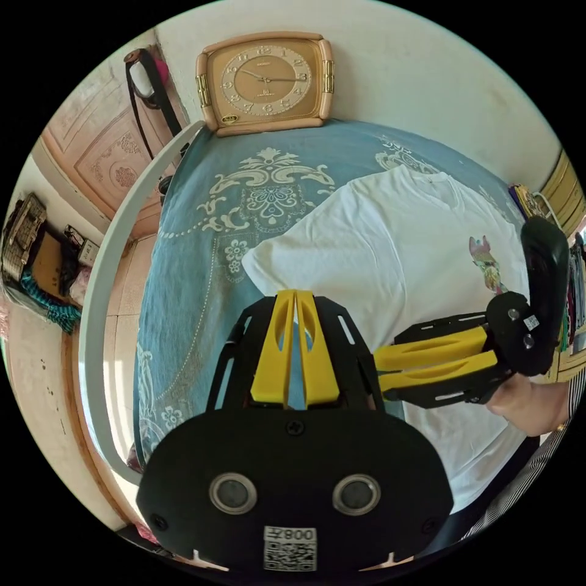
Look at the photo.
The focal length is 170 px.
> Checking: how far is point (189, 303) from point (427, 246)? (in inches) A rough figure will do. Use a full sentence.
Measured point to point, point (189, 303) and point (427, 246) are 20 inches apart.
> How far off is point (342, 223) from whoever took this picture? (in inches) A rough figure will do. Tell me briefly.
The depth at point (342, 223) is 12 inches.
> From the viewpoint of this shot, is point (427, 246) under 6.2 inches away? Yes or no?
No
